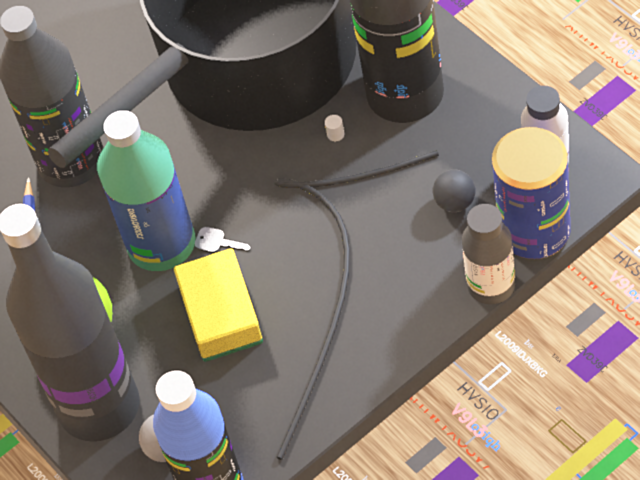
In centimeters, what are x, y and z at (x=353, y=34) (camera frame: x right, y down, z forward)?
(3.3, -20.1, 203.7)

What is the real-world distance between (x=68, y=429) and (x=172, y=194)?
0.754 feet

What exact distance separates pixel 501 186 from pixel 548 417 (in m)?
0.756

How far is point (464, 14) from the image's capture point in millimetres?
2882

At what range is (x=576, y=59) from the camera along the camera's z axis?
2816 mm

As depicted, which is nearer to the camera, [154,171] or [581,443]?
[154,171]

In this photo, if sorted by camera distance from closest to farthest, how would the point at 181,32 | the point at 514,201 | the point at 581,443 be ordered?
1. the point at 514,201
2. the point at 181,32
3. the point at 581,443

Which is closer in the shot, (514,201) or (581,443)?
(514,201)

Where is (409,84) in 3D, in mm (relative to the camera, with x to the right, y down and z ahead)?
(84, -146, 1959)

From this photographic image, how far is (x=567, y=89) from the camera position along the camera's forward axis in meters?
2.790

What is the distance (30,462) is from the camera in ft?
8.463

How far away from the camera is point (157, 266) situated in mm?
1943

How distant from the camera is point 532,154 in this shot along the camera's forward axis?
5.974ft

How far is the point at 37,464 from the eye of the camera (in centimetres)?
257.7

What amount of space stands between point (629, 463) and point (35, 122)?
918 mm

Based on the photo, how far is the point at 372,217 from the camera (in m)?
1.953

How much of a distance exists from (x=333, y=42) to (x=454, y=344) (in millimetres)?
321
